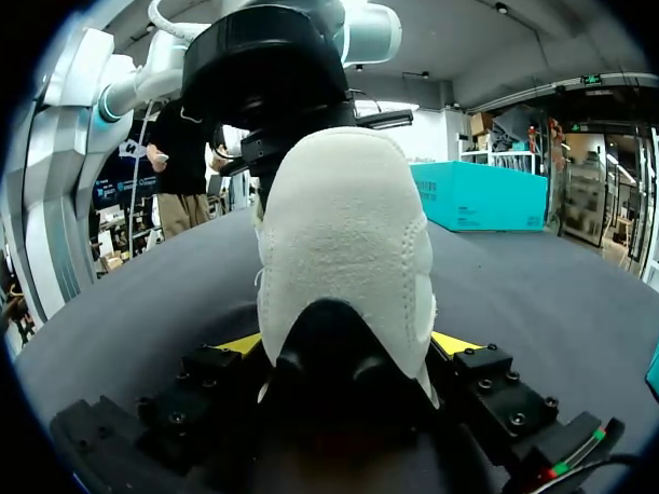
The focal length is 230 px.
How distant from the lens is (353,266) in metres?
0.073

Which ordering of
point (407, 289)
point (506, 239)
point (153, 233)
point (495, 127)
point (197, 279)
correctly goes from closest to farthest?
point (407, 289), point (197, 279), point (506, 239), point (153, 233), point (495, 127)

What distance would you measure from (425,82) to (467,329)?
5.587m

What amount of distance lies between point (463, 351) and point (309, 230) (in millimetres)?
76

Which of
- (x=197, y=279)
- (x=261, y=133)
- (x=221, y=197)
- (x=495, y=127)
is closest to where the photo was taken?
(x=261, y=133)

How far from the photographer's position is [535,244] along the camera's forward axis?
0.300 m

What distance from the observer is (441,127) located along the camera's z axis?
411.2 centimetres

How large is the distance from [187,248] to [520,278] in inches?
21.18

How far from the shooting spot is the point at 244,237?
0.430m

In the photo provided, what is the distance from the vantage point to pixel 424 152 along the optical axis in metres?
4.308

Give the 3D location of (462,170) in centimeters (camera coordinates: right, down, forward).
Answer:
(24.7, -14.7, 35.9)

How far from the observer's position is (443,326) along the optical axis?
14.5cm

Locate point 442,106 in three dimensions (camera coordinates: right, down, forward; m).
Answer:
(2.450, -3.199, 3.904)

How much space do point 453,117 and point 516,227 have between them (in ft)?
16.824

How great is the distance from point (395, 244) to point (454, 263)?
22.4 centimetres

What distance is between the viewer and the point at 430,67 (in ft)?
10.666

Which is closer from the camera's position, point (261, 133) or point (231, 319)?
point (261, 133)

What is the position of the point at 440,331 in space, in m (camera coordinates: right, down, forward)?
(0.079, 0.061, 0.140)

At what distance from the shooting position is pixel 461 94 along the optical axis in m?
3.483

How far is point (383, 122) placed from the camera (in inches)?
4.53

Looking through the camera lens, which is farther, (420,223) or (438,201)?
(438,201)

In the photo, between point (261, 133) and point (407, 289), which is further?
point (261, 133)

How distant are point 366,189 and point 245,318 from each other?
0.148m
